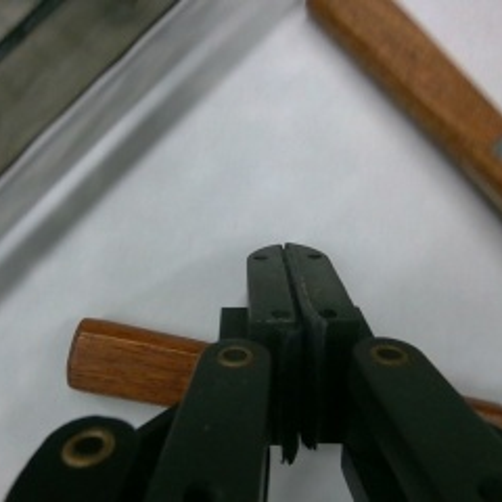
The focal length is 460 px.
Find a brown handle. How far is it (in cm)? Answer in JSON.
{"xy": [371, 26], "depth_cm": 11.1}
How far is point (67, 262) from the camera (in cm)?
11.3
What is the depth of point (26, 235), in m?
0.114
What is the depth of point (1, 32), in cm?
12.1
